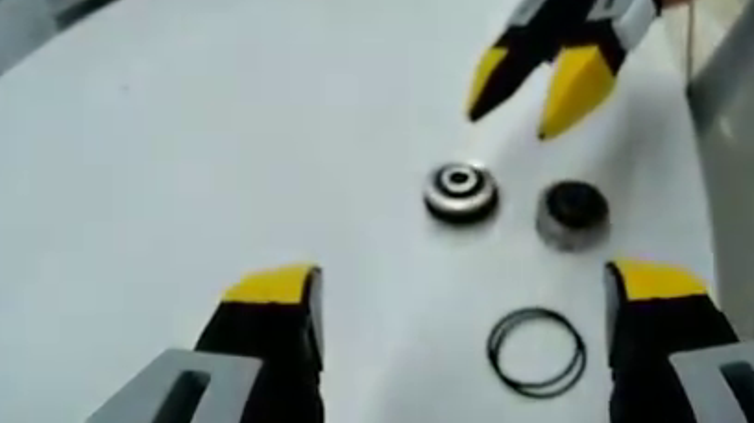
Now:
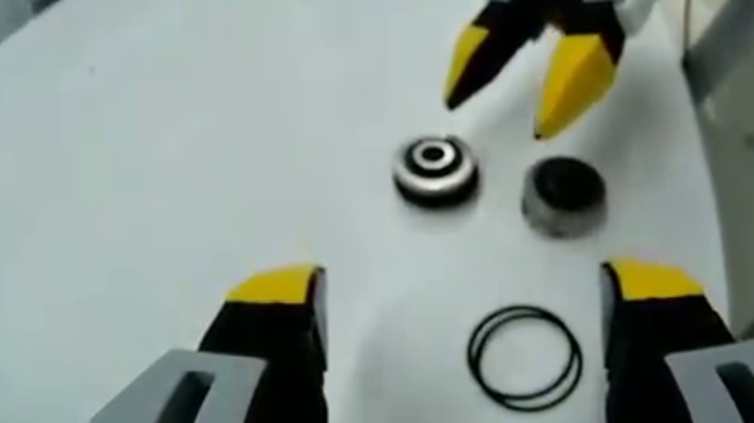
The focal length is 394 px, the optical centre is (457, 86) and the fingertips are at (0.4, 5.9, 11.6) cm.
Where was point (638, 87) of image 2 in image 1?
[644, 113]
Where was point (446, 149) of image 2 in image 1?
[469, 174]
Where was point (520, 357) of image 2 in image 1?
[532, 352]
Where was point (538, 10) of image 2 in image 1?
[552, 34]
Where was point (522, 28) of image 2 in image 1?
[537, 50]
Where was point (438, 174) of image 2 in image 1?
[463, 196]
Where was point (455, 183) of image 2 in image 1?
[477, 204]
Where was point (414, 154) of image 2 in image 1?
[442, 178]
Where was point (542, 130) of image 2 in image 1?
[545, 130]
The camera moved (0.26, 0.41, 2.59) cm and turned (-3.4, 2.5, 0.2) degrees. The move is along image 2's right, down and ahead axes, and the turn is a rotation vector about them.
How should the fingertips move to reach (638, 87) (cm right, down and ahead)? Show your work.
Match in image 1: (644, 113)
Lens distortion: too large to triangulate
Estimated depth ≈ 28.1 cm
Right of the camera ≈ 14.0 cm
Down from the camera ≈ 0.1 cm
Offset = (right, down, depth) − fingertips = (14.0, 0.1, 28.1) − (0.4, 5.9, 11.6) = (13.6, -5.8, 16.5) cm
Would closing now pinch that exact spot? no
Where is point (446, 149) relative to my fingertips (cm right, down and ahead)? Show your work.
Match in image 1: (469, 174)
Lens distortion: small
With the camera's turn undone = (469, 174) rotated by (3.4, -2.5, -0.2) degrees = (452, 150)
Shift in x = 452 − 446 = 6 px, too small to triangulate
Estimated depth ≈ 20.0 cm
Right of the camera = (x − centre x) × depth / focal length = (446 − 457) × 20.0 / 394 = -0.6 cm
Down from the camera = (y − centre y) × depth / focal length = (149 − 86) × 20.0 / 394 = 3.2 cm
Offset = (right, down, depth) − fingertips = (-0.6, 3.2, 20.0) − (0.4, 5.9, 11.6) = (-1.0, -2.7, 8.4) cm
Would closing now pinch that exact spot? no
